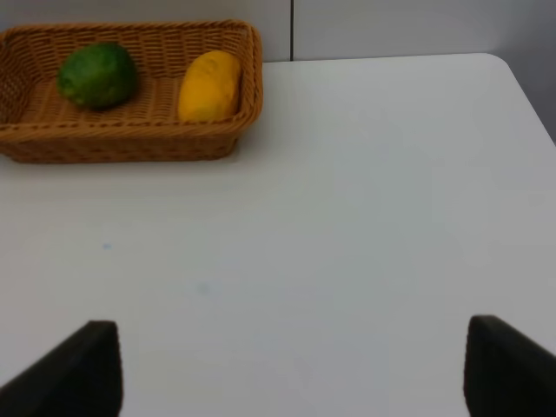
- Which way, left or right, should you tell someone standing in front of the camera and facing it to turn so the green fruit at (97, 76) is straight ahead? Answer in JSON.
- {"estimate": "right"}
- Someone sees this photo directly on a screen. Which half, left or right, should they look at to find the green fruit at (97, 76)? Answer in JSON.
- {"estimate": "left"}
